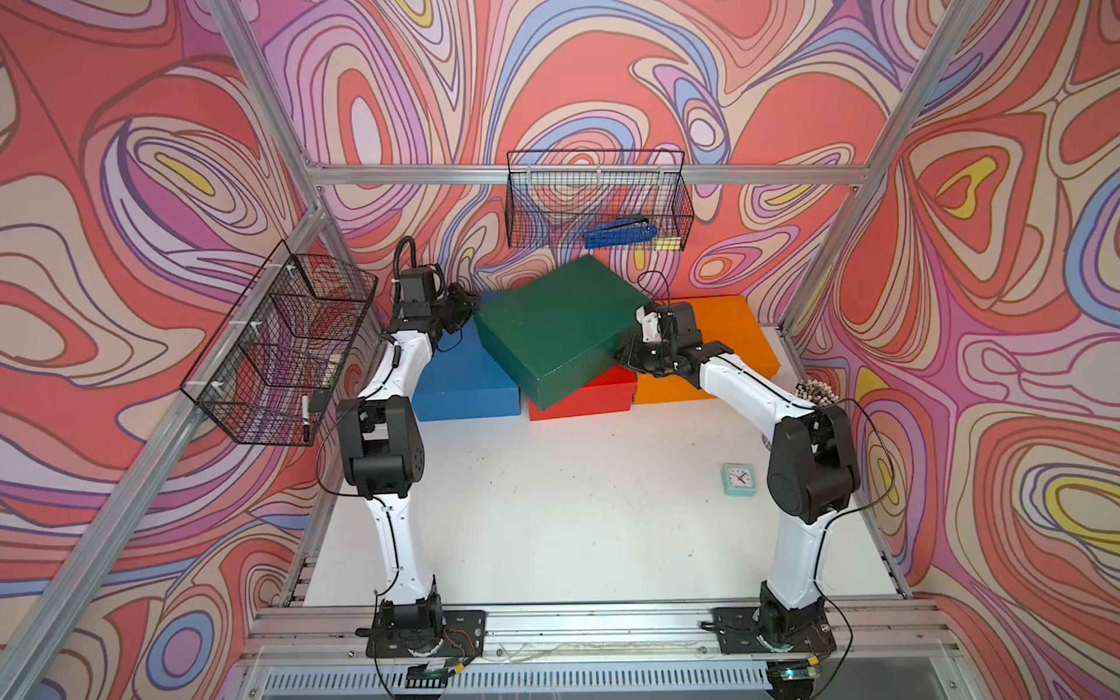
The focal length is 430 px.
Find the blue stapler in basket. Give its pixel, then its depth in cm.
(623, 231), 83.1 cm
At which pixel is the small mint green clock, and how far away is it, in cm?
(739, 483), 91.1 cm
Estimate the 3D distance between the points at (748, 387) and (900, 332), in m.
0.48
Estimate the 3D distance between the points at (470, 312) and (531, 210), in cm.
30.1
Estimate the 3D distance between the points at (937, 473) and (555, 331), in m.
0.75
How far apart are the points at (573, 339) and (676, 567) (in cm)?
49.1
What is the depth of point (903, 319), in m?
0.84
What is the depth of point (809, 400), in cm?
84.6
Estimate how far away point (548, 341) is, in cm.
88.0
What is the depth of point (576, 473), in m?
0.95
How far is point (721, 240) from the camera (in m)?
1.06
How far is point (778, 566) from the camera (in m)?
0.64
